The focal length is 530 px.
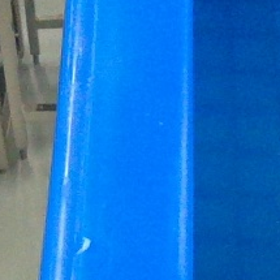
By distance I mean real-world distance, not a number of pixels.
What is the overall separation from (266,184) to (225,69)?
0.192 feet

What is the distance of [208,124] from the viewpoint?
253mm

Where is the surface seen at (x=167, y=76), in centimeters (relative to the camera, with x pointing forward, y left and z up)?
(7.9, -0.4, 0.9)

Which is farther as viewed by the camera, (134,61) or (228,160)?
(228,160)

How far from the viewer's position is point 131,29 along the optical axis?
0.082 m

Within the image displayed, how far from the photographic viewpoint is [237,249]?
233mm

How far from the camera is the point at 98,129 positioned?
0.248 feet

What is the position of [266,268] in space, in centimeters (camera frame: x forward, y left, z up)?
(23.1, -5.3, -5.5)

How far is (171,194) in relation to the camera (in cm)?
7.2

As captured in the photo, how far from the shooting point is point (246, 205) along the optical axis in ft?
0.788

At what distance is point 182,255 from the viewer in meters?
0.070

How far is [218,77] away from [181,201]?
0.196 meters

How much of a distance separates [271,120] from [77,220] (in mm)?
199

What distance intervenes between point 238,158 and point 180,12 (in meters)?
0.172

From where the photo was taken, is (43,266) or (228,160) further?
(228,160)

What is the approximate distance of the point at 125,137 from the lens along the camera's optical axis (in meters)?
0.075

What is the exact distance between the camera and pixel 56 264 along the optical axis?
7.0 centimetres

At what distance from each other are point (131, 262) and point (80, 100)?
0.082ft

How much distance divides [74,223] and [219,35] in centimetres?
21.5

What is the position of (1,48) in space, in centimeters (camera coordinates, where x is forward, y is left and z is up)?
(138.4, 36.8, 24.5)
